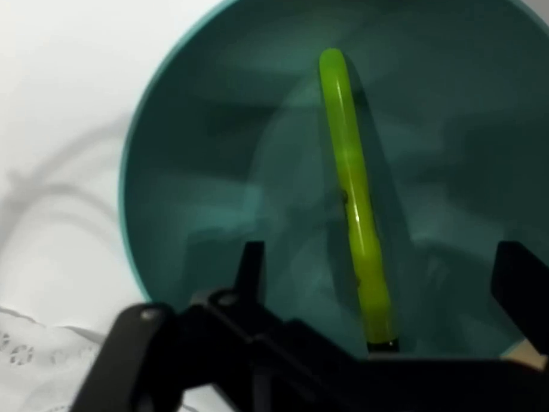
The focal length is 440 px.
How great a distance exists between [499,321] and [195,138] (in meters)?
0.152

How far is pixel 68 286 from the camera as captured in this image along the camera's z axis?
0.777 ft

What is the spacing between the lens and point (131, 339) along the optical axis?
0.100 m

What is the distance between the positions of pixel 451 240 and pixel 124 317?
0.542 ft

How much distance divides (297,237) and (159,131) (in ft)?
0.320

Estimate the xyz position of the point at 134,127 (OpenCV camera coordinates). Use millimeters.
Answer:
(-43, -24, 136)

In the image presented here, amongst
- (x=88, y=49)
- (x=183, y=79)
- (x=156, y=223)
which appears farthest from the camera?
(x=88, y=49)

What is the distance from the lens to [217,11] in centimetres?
12.3

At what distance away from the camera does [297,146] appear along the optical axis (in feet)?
0.678

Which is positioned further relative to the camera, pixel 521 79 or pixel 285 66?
pixel 285 66

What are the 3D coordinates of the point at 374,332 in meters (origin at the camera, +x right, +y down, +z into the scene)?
(0.043, 0.055, 0.187)

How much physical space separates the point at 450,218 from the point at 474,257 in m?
0.023

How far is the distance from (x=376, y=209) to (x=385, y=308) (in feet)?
0.182

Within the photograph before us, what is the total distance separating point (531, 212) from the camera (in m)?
0.177

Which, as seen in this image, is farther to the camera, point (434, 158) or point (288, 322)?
point (434, 158)

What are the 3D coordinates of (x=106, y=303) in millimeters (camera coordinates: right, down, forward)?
(-91, 53, 241)

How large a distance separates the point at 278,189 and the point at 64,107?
10.2 cm

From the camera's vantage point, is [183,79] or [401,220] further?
[401,220]

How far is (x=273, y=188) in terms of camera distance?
0.214 m

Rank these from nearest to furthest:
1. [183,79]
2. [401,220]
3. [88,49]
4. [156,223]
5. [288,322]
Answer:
[288,322]
[183,79]
[156,223]
[88,49]
[401,220]

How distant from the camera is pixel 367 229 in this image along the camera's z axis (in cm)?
18.4

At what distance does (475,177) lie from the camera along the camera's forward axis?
19.8cm

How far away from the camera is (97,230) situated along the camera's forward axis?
22.4cm
